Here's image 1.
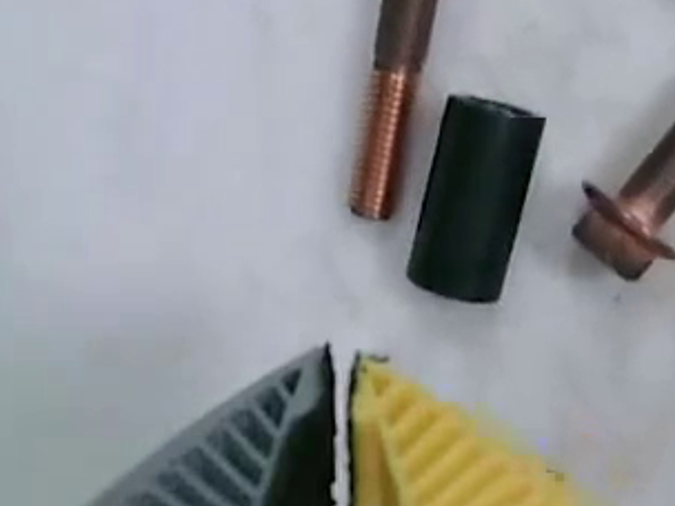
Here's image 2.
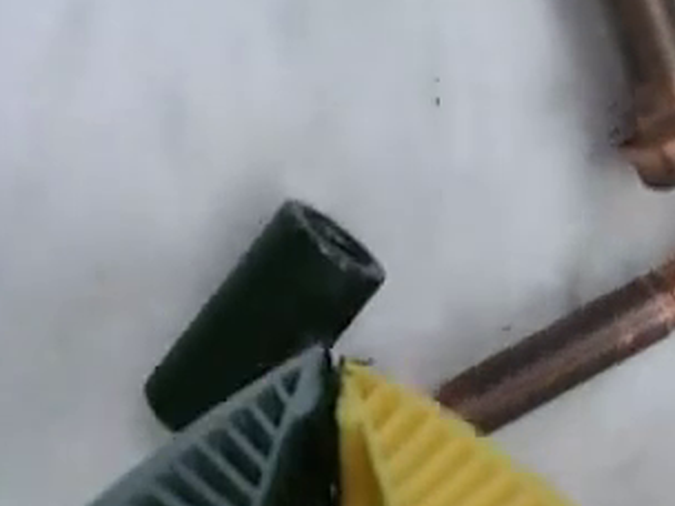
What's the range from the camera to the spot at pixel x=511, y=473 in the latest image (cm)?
10.3
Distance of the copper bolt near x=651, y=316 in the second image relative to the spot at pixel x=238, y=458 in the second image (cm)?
6.5
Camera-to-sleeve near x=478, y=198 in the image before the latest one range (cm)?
16.7
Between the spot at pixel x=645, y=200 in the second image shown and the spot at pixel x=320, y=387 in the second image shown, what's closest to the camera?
spot at pixel x=320, y=387 in the second image shown
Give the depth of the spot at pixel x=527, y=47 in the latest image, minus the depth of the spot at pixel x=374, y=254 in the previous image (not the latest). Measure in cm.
-4.6
